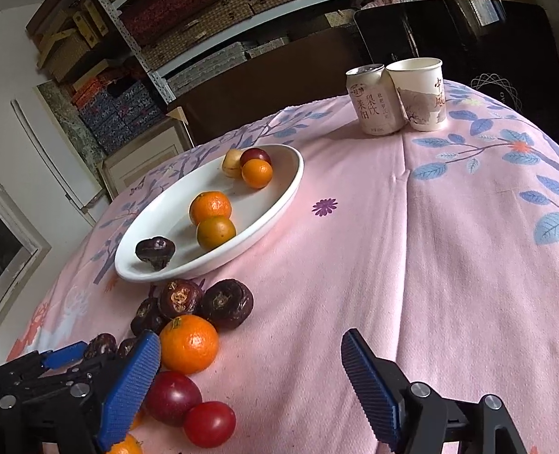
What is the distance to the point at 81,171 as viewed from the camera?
1.308 m

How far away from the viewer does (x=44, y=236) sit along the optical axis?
41.34 inches

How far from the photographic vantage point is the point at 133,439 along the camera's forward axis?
0.426ft

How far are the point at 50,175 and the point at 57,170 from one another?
0.172 feet

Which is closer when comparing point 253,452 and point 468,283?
point 253,452

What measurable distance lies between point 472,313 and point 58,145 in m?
1.760

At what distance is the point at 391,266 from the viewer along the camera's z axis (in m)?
0.183

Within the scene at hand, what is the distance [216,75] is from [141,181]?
27.26 inches

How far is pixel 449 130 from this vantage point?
0.282 metres

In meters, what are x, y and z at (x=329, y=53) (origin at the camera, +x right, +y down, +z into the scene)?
(0.211, -0.695, 0.954)

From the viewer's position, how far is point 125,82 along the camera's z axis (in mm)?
1323

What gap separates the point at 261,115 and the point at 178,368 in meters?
1.157

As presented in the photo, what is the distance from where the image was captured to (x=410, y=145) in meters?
0.292

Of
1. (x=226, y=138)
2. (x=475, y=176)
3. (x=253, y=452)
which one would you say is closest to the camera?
(x=253, y=452)

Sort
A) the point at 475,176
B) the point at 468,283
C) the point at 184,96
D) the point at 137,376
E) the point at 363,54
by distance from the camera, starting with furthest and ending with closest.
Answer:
the point at 184,96 → the point at 363,54 → the point at 475,176 → the point at 468,283 → the point at 137,376

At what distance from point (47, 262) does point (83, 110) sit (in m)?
0.921

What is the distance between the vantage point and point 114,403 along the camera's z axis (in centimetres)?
5.9

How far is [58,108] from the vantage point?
3.807 feet

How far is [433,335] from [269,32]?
131.6 cm

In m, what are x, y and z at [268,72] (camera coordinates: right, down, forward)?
(-0.031, -0.649, 1.049)

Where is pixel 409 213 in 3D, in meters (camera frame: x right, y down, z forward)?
(0.108, -0.013, 0.214)

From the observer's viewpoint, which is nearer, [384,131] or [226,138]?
[384,131]

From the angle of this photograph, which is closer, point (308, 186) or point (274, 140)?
point (308, 186)
